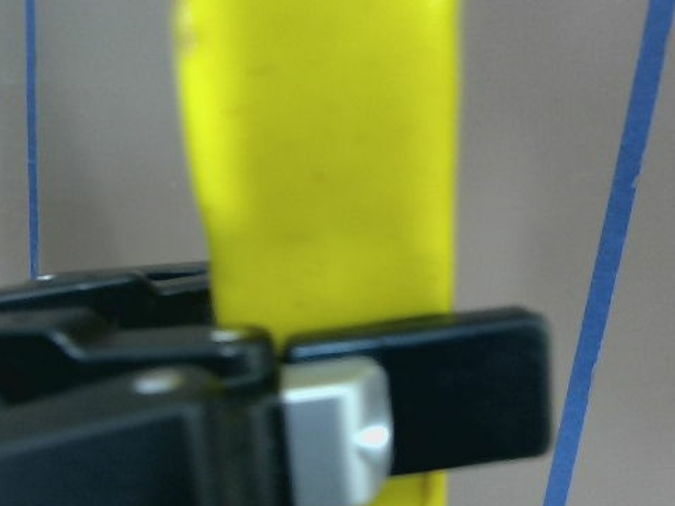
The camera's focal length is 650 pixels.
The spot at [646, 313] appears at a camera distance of 29 cm.
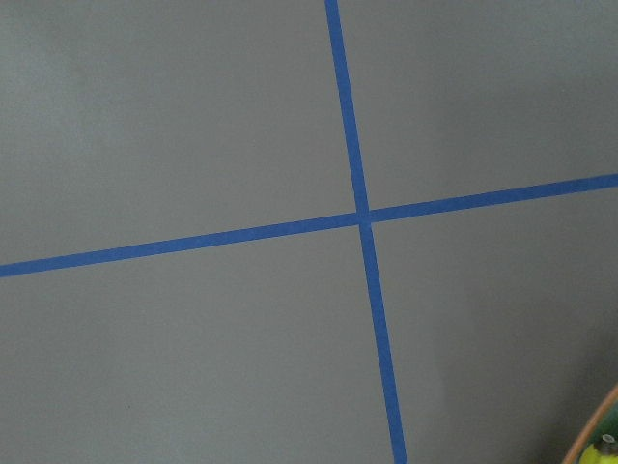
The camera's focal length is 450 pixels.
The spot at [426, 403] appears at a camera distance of 35 cm.
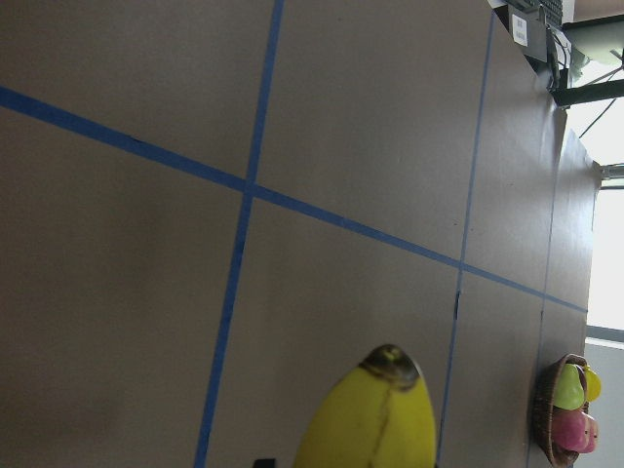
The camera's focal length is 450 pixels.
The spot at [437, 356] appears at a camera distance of 60 cm.
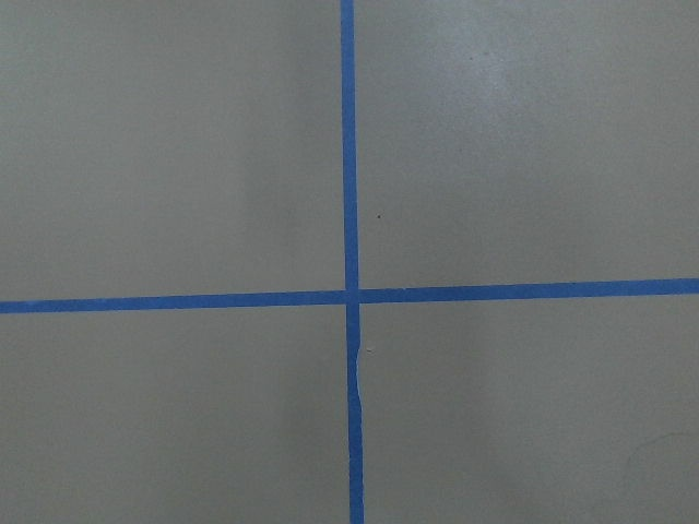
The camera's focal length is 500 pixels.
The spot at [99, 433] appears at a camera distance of 39 cm.
